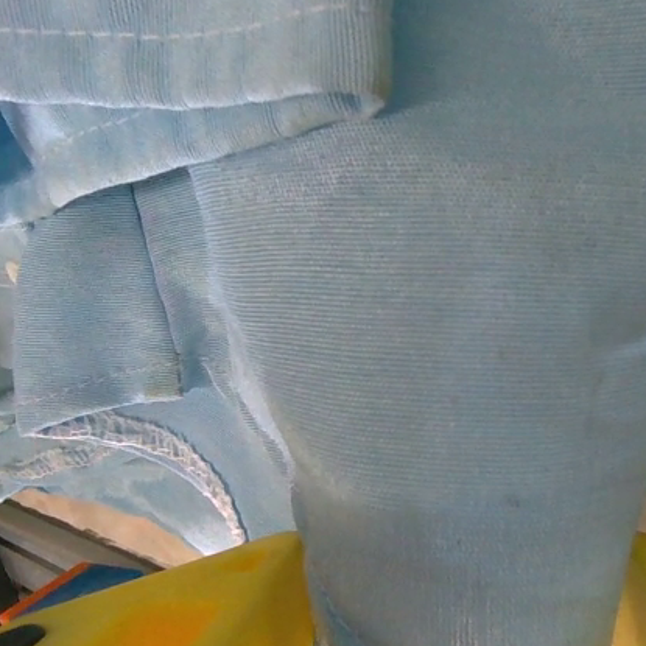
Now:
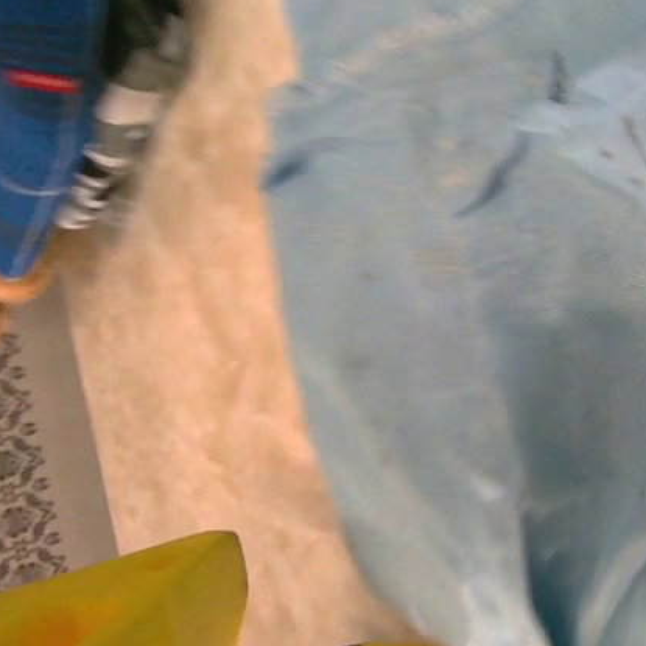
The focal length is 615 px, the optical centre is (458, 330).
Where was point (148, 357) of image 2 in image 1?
out of view
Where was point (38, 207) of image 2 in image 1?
out of view
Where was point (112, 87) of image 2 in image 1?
out of view
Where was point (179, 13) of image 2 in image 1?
out of view
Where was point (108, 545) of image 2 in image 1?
out of view
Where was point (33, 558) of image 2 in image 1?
out of view
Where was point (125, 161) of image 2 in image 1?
out of view
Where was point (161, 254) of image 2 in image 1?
out of view
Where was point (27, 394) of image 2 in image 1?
out of view
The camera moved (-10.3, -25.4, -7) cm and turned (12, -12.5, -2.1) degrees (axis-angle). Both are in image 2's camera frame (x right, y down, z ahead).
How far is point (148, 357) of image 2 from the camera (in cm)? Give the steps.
Match in image 1: out of view, so can't triangulate
Depth by eye ≈ 45.9 cm
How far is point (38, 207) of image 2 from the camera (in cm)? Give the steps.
Match in image 1: out of view, so can't triangulate
Depth by eye ≈ 37.1 cm
